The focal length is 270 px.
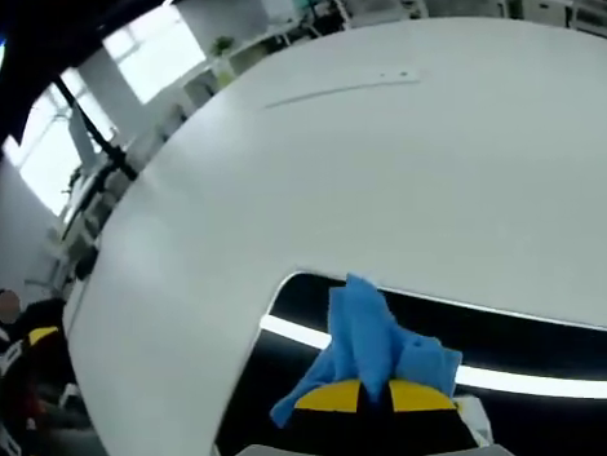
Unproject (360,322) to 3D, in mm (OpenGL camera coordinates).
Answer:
(25, -42, -114)

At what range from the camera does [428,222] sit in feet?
0.553

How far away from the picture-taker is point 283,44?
3.588 metres

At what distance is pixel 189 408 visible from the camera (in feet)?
0.541

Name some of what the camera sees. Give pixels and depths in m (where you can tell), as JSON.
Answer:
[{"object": "mirror", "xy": [540, 357]}, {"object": "blue cloth", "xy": [366, 346], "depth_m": 0.106}]

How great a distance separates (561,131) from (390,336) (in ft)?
0.829

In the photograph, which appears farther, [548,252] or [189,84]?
[189,84]

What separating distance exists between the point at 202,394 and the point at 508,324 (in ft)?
0.683

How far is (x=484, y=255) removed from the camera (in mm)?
135

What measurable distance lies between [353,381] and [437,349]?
0.124ft

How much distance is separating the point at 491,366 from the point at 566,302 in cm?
6.0

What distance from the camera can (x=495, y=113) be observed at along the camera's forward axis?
0.687 ft

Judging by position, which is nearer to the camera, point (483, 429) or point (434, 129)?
point (483, 429)

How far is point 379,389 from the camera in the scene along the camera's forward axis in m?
0.090

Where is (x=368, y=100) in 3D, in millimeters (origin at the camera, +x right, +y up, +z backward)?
(76, 168, -320)

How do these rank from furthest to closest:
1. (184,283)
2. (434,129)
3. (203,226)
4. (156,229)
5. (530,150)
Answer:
(156,229)
(203,226)
(184,283)
(434,129)
(530,150)

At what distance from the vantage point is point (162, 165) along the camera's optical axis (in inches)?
23.24

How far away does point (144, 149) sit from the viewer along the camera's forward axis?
410.6cm
